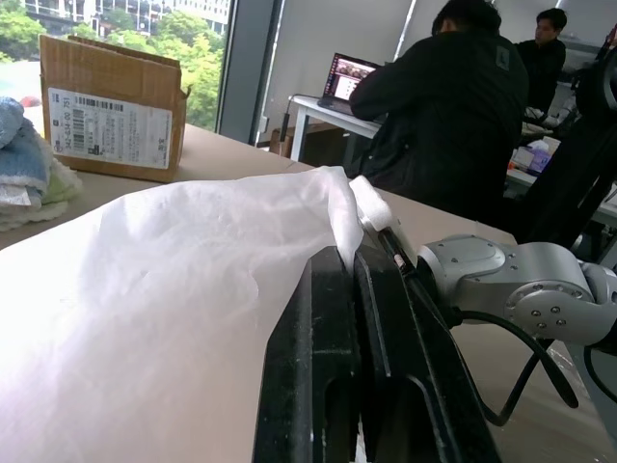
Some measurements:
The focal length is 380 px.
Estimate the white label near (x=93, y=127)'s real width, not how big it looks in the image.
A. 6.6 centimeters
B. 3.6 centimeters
A
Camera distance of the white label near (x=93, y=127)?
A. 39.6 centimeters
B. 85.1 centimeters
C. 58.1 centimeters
A
